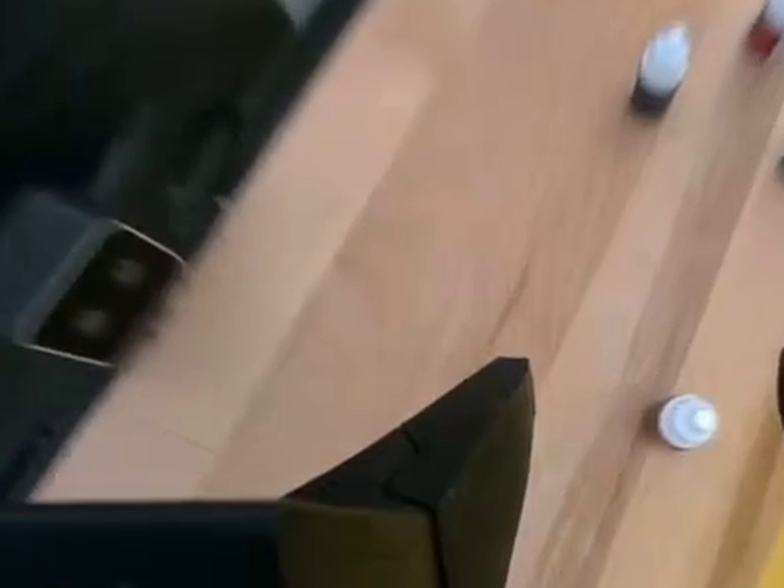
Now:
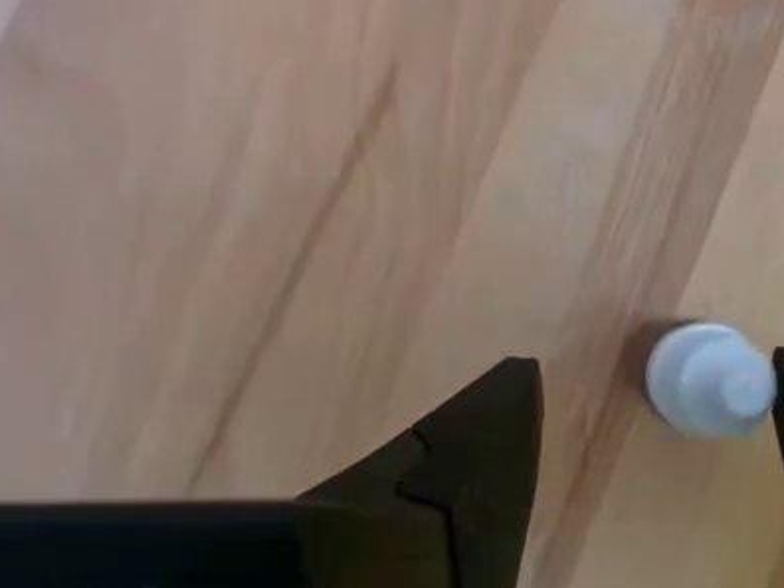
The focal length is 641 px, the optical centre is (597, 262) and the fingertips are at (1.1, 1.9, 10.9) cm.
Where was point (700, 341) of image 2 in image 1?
[685, 402]
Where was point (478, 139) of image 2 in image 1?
[568, 308]
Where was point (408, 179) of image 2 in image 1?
[532, 327]
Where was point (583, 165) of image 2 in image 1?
[619, 321]
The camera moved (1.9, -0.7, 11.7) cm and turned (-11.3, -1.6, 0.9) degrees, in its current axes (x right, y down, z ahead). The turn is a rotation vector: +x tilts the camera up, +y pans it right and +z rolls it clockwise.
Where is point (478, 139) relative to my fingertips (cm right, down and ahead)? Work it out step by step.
Same point in image 1: (568, 308)
Lens distortion: small
Without the rotation = (568, 308) rotated by (11.3, 1.6, -0.9) degrees = (586, 181)
Parallax in x = 586 - 478 = 108 px
Pixels from centre = 586 - 597 = -11 px
Depth = (focal length · move right - pixels from centre · move ahead) / parallax = (641 · 1.9 - (-11) · 11.7) / 108 = (1217.9 - (-128.7)) / 108 = 1346.6 / 108 = 12.5 cm
Right of the camera = (x - centre x) · depth / focal length = (478 - 597) · 12.5 / 641 = -2.3 cm
Down from the camera = (y - centre y) · depth / focal length = (139 - 262) · 12.5 / 641 = -2.4 cm
From the fingertips = (right, down, depth) - fingertips = (-2.3, -2.4, 12.5) - (1.1, 1.9, 10.9) = (-3.4, -4.3, 1.6) cm
Would the fingertips close on that exact spot? no
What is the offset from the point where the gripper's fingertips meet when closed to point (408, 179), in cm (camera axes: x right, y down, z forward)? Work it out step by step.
Same point in image 1: (532, 327)
Lens distortion: small
Without the rotation = (532, 327) rotated by (11.3, 1.6, -0.9) degrees = (550, 201)
Parallax in x = 550 - 408 = 142 px
Pixels from centre = 550 - 597 = -47 px
Depth = (focal length · move right - pixels from centre · move ahead) / parallax = (641 · 1.9 - (-47) · 11.7) / 142 = (1217.9 - (-549.9)) / 142 = 1767.8 / 142 = 12.4 cm
Right of the camera = (x - centre x) · depth / focal length = (408 - 597) · 12.4 / 641 = -3.7 cm
Down from the camera = (y - centre y) · depth / focal length = (179 - 262) · 12.4 / 641 = -1.6 cm
From the fingertips = (right, down, depth) - fingertips = (-3.7, -1.6, 12.4) - (1.1, 1.9, 10.9) = (-4.8, -3.5, 1.5) cm
Would the fingertips close on that exact spot? no
